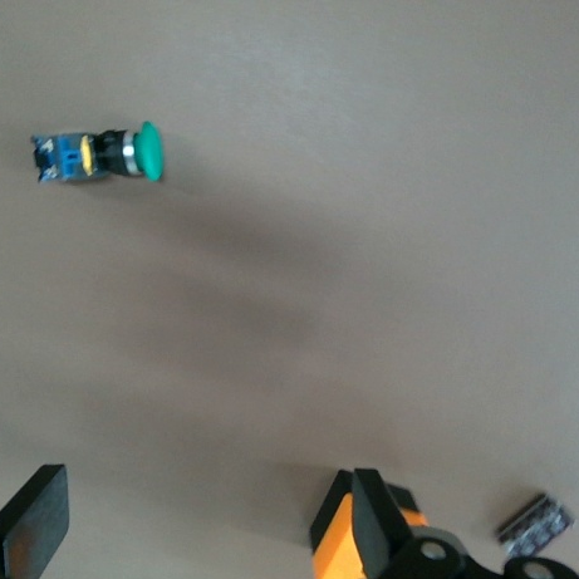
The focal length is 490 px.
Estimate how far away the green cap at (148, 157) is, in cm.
30.9
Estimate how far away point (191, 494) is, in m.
0.436
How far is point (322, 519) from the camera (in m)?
0.431
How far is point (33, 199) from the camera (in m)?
0.353
